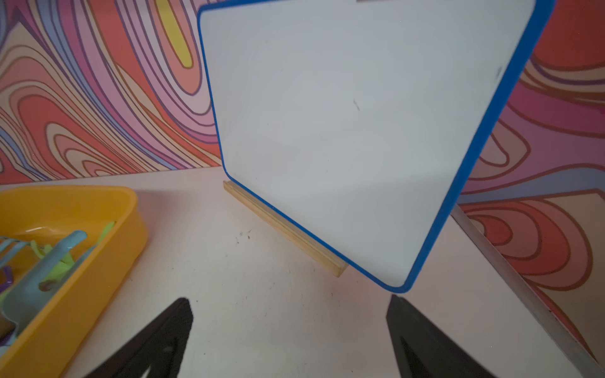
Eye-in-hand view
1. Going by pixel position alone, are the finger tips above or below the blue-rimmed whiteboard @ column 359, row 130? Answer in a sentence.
The finger tips appear below the blue-rimmed whiteboard @ column 359, row 130 in the image.
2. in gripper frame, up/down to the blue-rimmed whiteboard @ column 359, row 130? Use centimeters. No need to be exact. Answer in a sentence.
Nudge it 5 cm up.
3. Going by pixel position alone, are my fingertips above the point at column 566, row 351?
Yes.
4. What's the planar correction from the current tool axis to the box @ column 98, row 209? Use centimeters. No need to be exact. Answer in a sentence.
Move 29 cm left and 8 cm down.
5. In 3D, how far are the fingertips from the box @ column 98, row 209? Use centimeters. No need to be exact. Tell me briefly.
37 cm.
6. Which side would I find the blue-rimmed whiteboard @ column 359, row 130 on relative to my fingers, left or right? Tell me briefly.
Hmm, right.
